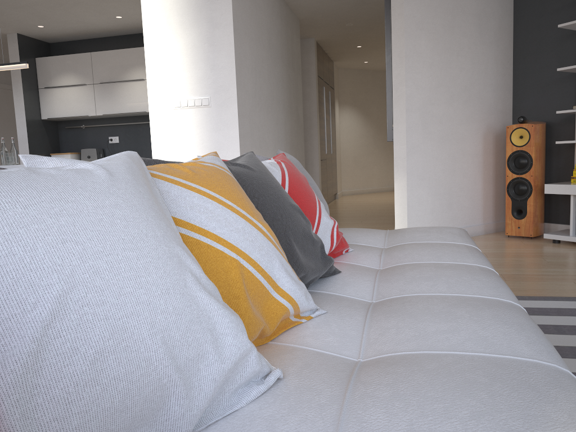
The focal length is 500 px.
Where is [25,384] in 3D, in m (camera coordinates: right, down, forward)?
(-0.27, 0.17, 0.51)

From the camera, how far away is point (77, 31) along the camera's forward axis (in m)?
6.29

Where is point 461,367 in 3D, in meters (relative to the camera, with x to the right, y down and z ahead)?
(0.31, 0.27, 0.88)

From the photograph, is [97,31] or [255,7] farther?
[97,31]

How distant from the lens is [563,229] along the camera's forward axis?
14.4ft

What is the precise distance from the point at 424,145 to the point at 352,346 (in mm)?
3501

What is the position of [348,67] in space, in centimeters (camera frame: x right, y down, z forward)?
(117, -289, 968)

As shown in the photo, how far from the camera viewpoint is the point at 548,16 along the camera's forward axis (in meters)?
4.49

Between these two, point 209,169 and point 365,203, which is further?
point 365,203

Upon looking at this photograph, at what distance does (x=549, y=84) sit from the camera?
4.54 meters

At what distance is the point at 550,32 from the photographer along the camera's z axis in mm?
4483

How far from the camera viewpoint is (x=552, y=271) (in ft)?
10.7

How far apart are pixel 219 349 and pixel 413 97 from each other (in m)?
3.82

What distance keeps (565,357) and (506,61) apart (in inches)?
144

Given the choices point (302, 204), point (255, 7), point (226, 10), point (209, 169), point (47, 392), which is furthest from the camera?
point (255, 7)

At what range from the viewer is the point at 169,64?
12.9ft

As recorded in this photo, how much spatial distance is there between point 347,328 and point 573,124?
13.7 ft

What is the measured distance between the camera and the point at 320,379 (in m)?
0.85

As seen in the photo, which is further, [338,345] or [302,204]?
[302,204]

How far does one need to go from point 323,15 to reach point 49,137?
13.0ft

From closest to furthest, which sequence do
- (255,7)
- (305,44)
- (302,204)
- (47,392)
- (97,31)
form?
(47,392), (302,204), (255,7), (97,31), (305,44)

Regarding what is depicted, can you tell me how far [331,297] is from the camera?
53.9 inches

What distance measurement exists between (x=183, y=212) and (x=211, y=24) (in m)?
3.22
